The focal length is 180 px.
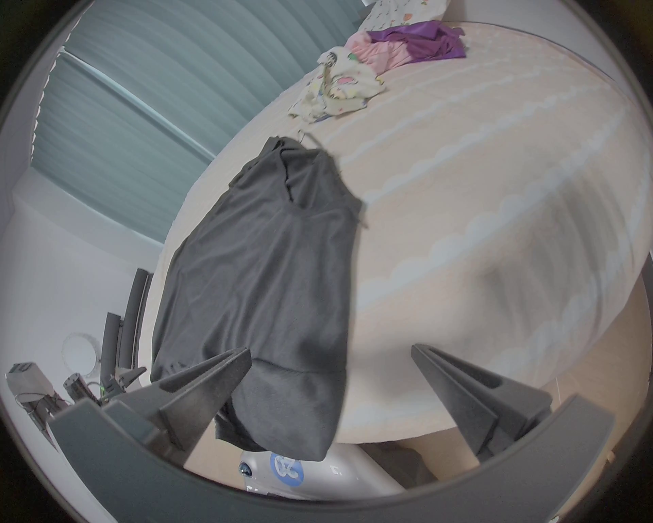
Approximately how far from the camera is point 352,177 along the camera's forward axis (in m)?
0.17

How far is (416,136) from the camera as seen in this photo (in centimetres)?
14.7

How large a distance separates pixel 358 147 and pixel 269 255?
6.44 inches

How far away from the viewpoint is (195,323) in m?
0.24

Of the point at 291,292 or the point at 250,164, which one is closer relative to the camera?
the point at 291,292

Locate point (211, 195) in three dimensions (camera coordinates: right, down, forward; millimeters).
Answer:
(-388, -225, 514)

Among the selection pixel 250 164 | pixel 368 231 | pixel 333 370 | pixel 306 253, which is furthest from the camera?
pixel 250 164

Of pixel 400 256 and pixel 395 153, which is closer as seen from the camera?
pixel 400 256

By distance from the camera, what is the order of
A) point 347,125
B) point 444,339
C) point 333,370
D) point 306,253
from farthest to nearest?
point 347,125 > point 306,253 > point 333,370 > point 444,339

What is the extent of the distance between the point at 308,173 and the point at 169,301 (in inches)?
18.39

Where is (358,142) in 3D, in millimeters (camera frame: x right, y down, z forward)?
(41, -148, 191)

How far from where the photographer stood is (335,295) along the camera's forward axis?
12.6 cm

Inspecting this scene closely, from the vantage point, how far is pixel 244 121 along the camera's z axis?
1146 mm

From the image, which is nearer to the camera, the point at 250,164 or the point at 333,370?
the point at 333,370

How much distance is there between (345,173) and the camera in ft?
0.60

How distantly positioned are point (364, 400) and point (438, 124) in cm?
25.6

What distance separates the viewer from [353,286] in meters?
0.13

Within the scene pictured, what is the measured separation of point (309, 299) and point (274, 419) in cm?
10.5

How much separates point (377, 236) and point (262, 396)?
16.4 cm

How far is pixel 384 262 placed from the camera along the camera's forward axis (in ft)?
0.40

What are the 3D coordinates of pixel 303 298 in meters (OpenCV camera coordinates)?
(-0.018, 0.030, 0.142)

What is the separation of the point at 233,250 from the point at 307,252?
14.5 centimetres

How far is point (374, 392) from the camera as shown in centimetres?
9.2
